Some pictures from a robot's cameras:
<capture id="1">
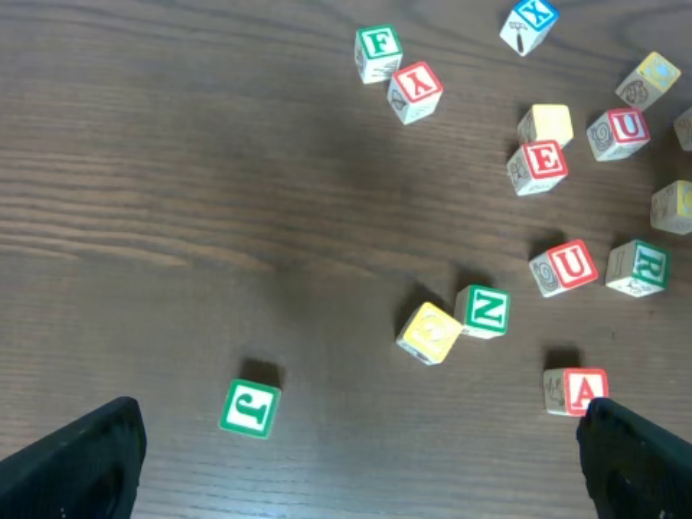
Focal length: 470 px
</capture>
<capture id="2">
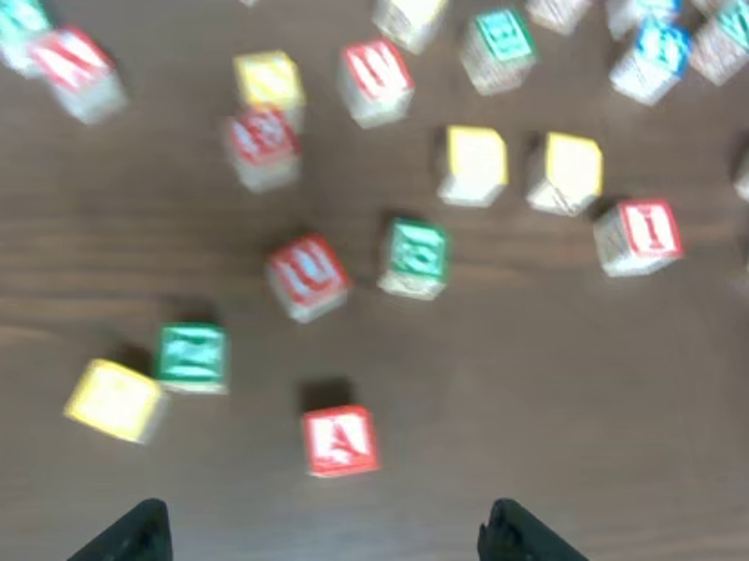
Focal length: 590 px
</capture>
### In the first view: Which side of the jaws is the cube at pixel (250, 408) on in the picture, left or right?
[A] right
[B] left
B

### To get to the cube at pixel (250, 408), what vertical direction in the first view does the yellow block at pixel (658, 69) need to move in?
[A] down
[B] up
A

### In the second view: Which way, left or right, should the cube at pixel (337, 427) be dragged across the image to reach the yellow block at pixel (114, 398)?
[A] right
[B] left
B

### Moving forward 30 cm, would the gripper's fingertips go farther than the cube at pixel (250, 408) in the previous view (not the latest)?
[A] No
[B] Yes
B

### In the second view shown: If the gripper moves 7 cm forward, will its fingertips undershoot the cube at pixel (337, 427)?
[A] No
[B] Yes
B

